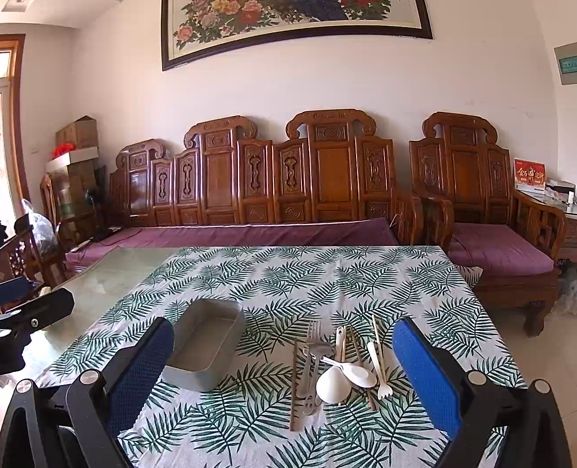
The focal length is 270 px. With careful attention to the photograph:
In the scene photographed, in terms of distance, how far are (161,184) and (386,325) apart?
1.76 m

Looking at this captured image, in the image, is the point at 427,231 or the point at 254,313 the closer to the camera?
the point at 254,313

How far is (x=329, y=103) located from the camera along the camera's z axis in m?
1.47

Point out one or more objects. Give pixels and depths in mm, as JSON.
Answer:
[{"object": "large white spoon", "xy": [333, 384], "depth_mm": 360}, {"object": "white fork", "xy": [379, 370], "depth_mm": 392}, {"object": "metal fork", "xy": [319, 345], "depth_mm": 478}, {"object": "smaller white spoon", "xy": [358, 374], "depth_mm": 363}]

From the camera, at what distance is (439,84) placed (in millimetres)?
1264

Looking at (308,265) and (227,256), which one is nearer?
(308,265)

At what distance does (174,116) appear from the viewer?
5.474 ft

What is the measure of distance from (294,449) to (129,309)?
57.2cm

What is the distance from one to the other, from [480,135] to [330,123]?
94.5cm

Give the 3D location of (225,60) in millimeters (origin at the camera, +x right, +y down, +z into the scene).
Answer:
(-405, -1155, 1484)

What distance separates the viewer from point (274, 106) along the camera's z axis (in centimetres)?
153.4

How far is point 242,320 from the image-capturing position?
1.723 feet

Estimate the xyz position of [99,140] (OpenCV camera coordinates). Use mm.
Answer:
(-1658, -855, 1848)

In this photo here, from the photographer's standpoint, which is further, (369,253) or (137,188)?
(137,188)

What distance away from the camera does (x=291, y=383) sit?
0.40m

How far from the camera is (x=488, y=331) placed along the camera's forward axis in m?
0.43

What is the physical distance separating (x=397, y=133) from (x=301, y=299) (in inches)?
49.49

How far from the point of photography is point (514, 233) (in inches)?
43.46
